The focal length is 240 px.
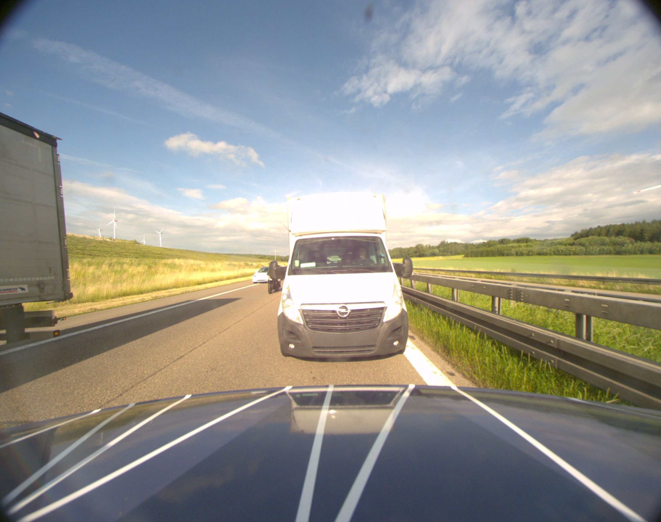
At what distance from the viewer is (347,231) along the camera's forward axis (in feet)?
14.9

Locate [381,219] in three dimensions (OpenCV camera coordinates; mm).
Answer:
(1219, -975, 5621)

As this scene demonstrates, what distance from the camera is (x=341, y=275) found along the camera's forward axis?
12.0 feet

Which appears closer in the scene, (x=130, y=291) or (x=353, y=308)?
(x=353, y=308)

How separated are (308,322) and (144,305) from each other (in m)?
11.7

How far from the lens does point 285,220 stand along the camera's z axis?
18.1ft

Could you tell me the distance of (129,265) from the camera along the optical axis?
32079mm

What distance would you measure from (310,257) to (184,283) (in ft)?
63.3

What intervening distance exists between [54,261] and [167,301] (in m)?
9.08

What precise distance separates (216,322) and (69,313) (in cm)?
795

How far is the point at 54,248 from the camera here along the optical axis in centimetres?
426

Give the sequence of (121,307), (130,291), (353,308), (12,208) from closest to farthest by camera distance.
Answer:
(353,308), (12,208), (121,307), (130,291)

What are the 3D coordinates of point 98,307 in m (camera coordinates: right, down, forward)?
(-10.51, 2.12, 10.82)

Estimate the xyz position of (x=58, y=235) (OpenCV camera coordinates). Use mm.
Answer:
(-4933, -463, 4360)

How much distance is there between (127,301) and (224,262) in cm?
5607

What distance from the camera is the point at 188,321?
738cm

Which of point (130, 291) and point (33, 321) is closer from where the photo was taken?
point (33, 321)

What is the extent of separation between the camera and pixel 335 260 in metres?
5.26

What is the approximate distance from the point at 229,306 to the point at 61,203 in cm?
625

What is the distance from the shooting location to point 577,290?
14.0 meters

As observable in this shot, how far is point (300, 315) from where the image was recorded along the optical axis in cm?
320

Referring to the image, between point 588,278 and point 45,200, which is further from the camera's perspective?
point 588,278

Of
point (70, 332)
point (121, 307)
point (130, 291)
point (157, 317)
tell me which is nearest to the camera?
point (70, 332)
